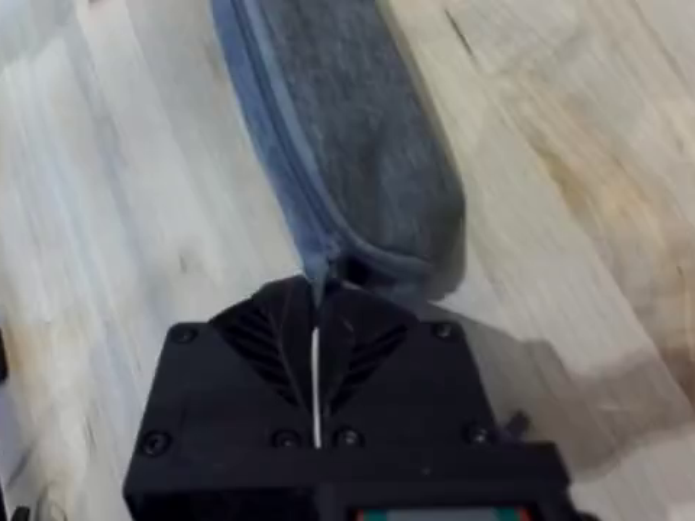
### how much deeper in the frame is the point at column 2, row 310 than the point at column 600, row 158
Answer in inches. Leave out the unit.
7.0

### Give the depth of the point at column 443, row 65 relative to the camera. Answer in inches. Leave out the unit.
10.6

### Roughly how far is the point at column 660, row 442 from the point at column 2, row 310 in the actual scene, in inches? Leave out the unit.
17.8

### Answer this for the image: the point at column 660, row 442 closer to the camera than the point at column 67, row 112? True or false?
true

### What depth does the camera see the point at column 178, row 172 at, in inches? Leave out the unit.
13.5

